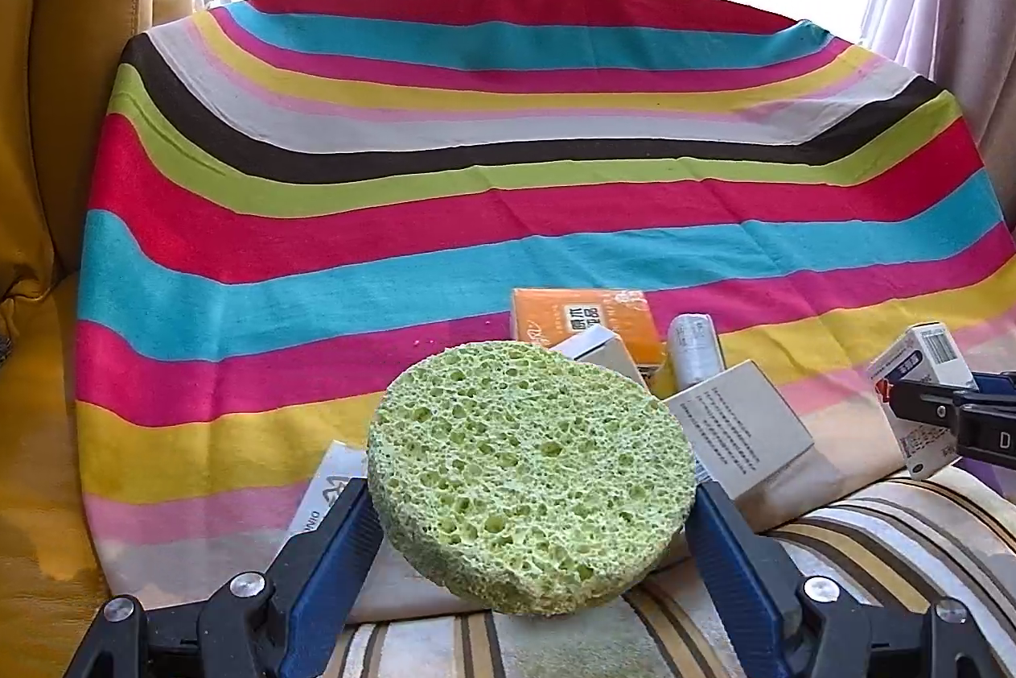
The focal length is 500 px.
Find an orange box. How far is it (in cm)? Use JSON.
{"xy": [543, 314], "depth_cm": 24.8}
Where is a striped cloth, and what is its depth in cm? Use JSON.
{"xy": [333, 175], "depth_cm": 36.8}
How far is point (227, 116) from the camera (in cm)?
32.2
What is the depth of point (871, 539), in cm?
16.2
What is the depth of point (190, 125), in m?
0.279
